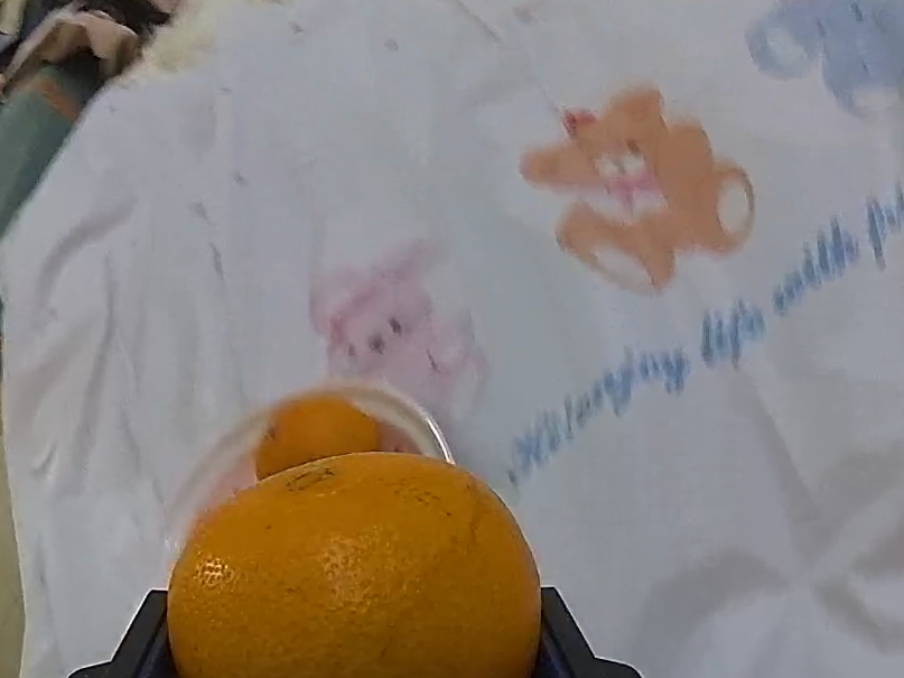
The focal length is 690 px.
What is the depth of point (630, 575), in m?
0.233
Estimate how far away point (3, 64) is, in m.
1.034
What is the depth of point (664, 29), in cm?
33.5
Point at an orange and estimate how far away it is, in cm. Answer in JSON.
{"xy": [357, 604], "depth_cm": 9.5}
